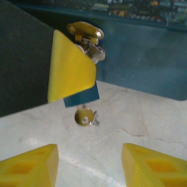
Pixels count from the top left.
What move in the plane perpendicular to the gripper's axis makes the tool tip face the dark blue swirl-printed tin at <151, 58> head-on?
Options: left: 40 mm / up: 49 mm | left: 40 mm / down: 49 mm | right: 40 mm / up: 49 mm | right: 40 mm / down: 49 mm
right: 40 mm / up: 49 mm
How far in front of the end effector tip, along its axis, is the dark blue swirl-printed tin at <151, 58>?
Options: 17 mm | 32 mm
32 mm
